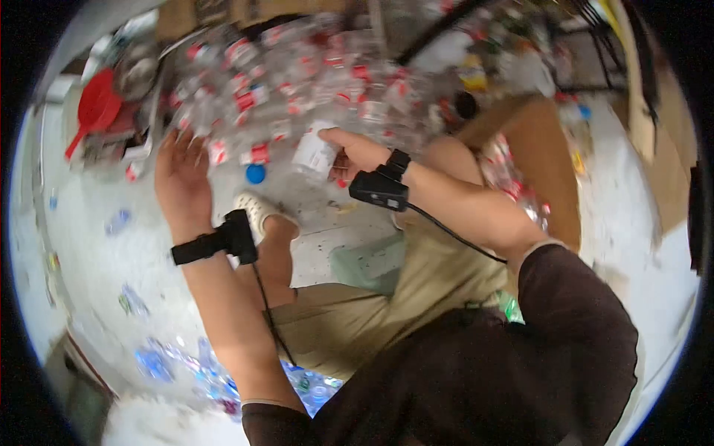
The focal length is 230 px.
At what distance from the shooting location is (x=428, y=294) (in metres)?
0.37

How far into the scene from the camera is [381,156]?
0.29m

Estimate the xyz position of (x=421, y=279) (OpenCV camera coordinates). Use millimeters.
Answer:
(109, 108, 378)

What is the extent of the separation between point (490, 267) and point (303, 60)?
709 millimetres

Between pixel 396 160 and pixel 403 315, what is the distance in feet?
0.86

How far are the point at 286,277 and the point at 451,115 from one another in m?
0.68

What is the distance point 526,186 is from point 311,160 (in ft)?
2.58

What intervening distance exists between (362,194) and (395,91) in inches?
17.45

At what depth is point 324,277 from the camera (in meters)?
0.79

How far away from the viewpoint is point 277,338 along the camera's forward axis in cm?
28.5

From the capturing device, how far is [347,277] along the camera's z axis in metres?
0.82

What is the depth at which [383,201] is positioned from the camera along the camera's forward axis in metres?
0.27

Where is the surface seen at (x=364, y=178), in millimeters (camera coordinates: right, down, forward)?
(7, -48, 273)

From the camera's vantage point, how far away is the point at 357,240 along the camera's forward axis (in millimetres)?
796

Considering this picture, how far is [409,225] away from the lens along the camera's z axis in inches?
16.07

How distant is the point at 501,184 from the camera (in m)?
0.67

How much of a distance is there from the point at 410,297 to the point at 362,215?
437mm

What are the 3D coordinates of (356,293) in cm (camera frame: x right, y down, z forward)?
(-0.4, 15.9, 46.5)
